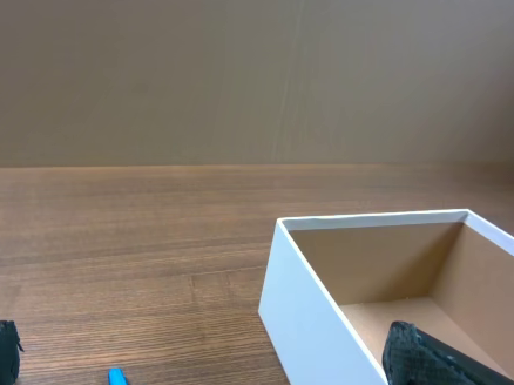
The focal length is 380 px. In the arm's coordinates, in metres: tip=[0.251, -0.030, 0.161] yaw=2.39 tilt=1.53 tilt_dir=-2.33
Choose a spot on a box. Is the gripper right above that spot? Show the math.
Box: pixel (428, 269)
Where the gripper would land: below the image
Offset right in the image ~ 0.226 m
Offset up in the image ~ 0.221 m
Image right, in the arm's axes = (cos(yaw), sin(yaw)) = (cos(2.39), sin(2.39)) = (-0.731, 0.683)
Image up, in the arm's axes = (-sin(yaw), cos(yaw)) = (-0.683, -0.731)
Move = offset right * image right + offset up * image up = 0.226 * (-0.731, 0.683) + 0.221 * (-0.683, -0.731) = (-0.316, -0.007) m
Goal = tip + move = (0.251, -0.030) + (-0.316, -0.007) = (-0.065, -0.037) m
Distance to move = sqrt((-0.316)**2 + (-0.007)**2) = 0.316 m
Lined up (within 0.02 m)? 0.316 >= 0.02, so no
